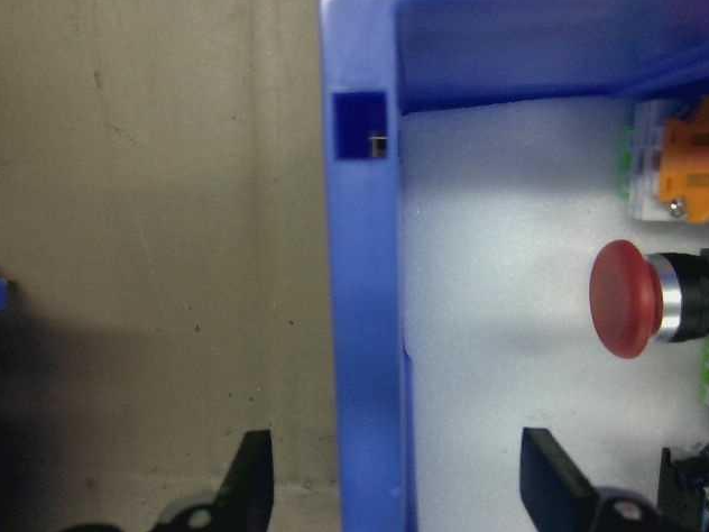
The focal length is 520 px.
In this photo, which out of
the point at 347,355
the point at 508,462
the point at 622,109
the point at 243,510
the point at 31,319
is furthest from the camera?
the point at 31,319

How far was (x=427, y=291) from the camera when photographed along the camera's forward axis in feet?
0.67

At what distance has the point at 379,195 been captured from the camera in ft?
0.28

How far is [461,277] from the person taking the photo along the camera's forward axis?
0.658 feet

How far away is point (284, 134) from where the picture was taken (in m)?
0.21

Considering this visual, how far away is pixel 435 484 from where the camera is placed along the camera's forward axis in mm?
217

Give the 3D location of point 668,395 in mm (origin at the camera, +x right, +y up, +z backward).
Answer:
(121, -50, -199)

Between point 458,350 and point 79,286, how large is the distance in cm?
17.1

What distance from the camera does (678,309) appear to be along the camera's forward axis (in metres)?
0.15

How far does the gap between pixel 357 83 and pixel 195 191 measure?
0.514 ft

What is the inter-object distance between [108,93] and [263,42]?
0.07 m

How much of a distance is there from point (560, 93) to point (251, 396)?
179 mm

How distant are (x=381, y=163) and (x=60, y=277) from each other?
207mm

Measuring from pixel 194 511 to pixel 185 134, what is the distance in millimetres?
158

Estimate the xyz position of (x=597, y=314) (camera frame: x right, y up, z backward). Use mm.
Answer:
(84, -17, -180)

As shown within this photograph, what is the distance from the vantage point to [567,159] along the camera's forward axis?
0.615ft

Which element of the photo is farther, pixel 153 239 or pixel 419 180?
pixel 153 239

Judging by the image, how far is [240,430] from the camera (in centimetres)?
24.3

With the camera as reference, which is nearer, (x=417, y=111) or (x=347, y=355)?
(x=347, y=355)

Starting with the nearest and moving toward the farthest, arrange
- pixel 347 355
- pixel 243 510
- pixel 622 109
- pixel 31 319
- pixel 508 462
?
pixel 347 355
pixel 243 510
pixel 622 109
pixel 508 462
pixel 31 319

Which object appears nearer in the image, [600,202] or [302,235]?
[600,202]

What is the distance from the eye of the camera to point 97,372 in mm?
244

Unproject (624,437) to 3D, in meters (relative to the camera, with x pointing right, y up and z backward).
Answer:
(0.107, -0.068, -0.204)
